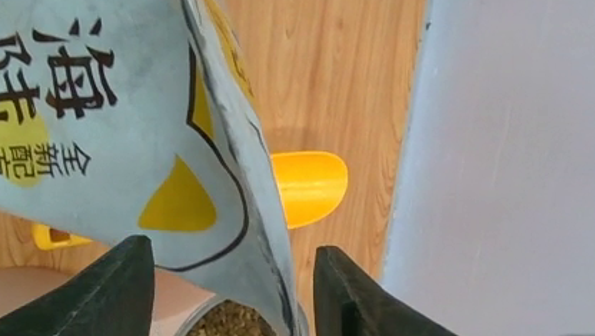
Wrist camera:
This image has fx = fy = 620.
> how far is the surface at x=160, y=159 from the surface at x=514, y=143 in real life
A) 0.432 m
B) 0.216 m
A) 0.432 m
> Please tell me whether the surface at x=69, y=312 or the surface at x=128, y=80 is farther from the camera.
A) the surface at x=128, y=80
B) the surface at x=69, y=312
A) the surface at x=128, y=80
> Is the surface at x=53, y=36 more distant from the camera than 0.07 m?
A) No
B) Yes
B) Yes
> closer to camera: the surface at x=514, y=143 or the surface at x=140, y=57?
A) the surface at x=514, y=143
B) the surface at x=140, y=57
B) the surface at x=140, y=57
